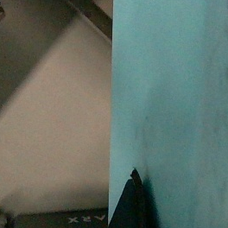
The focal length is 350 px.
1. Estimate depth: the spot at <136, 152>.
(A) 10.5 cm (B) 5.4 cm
(A)
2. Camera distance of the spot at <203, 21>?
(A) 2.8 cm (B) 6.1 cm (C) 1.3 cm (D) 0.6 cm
(B)
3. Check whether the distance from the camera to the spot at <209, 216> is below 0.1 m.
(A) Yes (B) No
(A)
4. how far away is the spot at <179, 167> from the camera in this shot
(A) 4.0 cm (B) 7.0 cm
(B)
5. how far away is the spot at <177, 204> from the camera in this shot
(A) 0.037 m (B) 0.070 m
(B)
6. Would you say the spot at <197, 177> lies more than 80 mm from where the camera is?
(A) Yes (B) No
(B)
